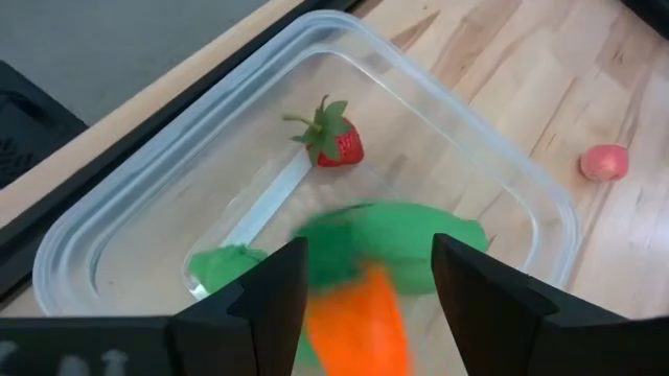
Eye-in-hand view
<question>How far is the strawberry @ (337, 145) from where the fingertips are? Round it.</question>
<answer>Close to 9 cm.</answer>
<question>Need depth of the tupperware @ (460, 153) from the camera. Round it.</question>
<answer>Maybe 24 cm.</answer>
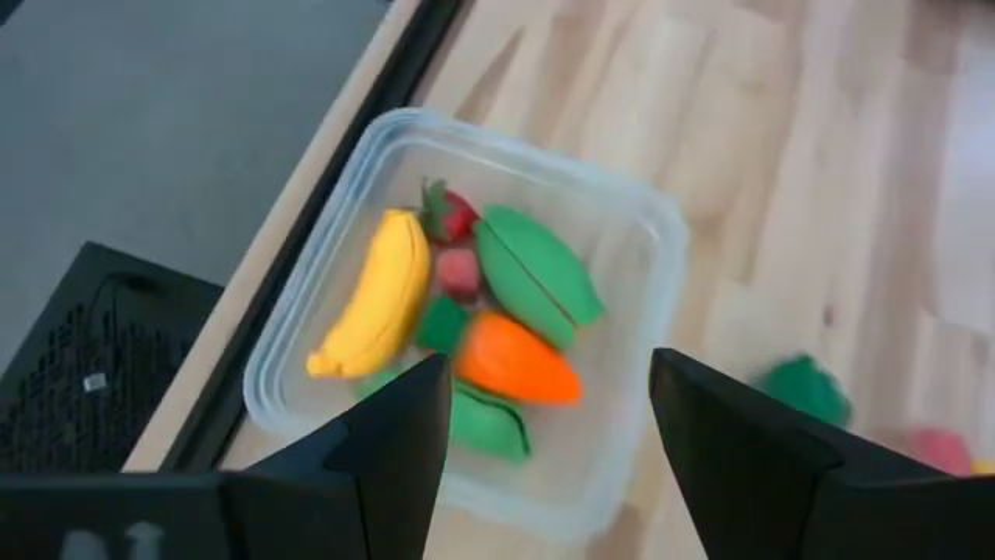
<question>How far is the tupperware from where the fingertips are? Round it.</question>
<answer>Close to 16 cm.</answer>
<question>Need depth of the yellow banana from the camera. Round it.</question>
<answer>Maybe 26 cm.</answer>
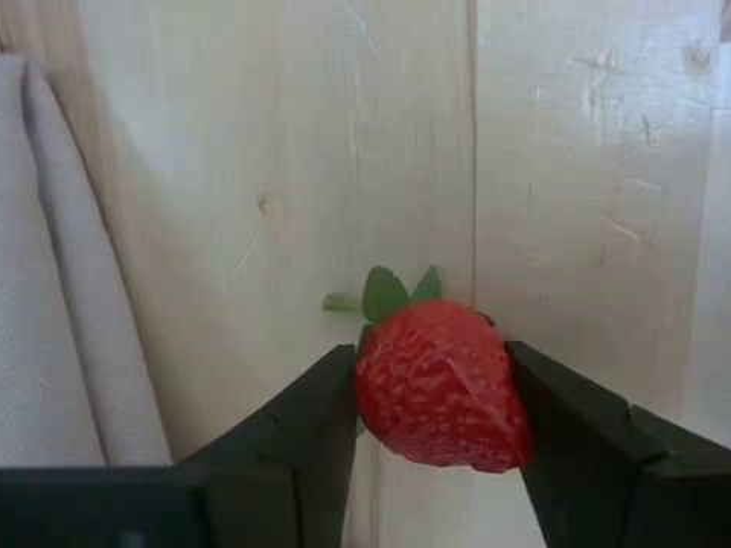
<question>How far is the red strawberry @ (439, 381) from where the fingertips are? Round it.</question>
<answer>Close to 2 cm.</answer>
